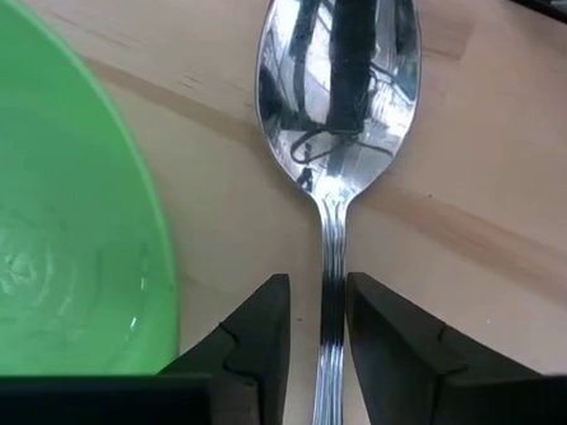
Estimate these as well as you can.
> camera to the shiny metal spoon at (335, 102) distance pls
9.8 cm
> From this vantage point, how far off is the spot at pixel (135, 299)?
10.5 cm
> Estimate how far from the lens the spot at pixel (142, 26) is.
10.6 cm
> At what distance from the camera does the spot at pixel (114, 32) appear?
10.6 cm
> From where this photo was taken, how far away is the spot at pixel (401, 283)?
10.9 cm
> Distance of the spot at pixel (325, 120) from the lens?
9.9 cm
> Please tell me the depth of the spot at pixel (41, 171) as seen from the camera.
10.5 cm
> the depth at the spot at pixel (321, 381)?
10.6 cm
